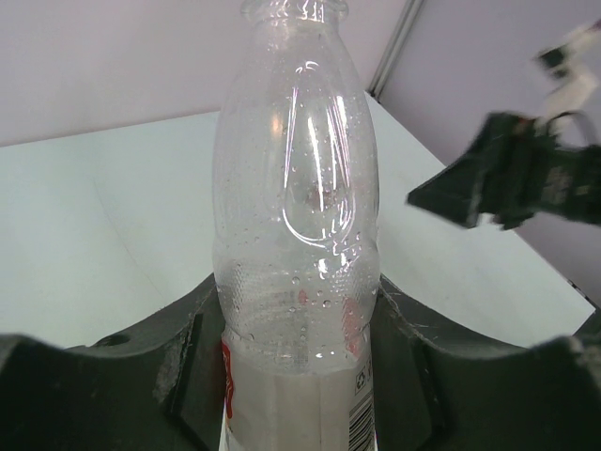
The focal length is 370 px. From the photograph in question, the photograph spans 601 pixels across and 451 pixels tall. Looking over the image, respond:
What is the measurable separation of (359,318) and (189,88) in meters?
0.67

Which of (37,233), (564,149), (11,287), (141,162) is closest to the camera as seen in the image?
(564,149)

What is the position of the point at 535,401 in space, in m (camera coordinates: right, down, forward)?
(0.027, 0.020, 0.042)

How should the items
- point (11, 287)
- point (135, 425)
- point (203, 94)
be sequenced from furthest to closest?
point (203, 94), point (11, 287), point (135, 425)

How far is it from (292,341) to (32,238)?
1.691ft

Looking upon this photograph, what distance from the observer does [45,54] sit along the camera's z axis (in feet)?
1.65

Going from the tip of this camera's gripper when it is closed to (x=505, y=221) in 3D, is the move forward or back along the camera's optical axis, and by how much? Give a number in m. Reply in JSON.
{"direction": "forward", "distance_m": 0.186}

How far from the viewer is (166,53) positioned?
23.58 inches

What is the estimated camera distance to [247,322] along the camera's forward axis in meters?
0.10

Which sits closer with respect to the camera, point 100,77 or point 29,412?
point 29,412

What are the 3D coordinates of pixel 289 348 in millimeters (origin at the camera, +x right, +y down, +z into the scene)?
(-4, 33, 100)

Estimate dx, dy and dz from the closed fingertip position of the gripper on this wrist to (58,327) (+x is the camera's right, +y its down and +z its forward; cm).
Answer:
(-28.1, 9.7, 27.0)

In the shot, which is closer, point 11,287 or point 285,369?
point 285,369

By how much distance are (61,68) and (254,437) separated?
61.5cm

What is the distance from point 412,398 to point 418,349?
0.042ft

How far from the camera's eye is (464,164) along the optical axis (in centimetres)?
33.2

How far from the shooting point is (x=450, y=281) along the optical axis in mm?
621

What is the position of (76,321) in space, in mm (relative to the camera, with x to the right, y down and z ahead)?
(-268, 110, 428)

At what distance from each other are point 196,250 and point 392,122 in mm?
594

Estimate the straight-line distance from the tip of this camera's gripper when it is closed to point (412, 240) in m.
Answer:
0.55

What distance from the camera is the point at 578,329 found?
0.64 metres

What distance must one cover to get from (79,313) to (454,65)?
33.82 inches

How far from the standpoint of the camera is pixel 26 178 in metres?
0.53

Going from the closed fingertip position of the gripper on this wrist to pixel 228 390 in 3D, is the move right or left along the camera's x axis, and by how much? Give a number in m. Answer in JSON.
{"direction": "left", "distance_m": 0.020}

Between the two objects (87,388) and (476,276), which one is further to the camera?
(476,276)

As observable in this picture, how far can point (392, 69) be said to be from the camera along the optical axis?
953 mm

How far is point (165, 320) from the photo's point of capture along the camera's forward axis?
0.09m
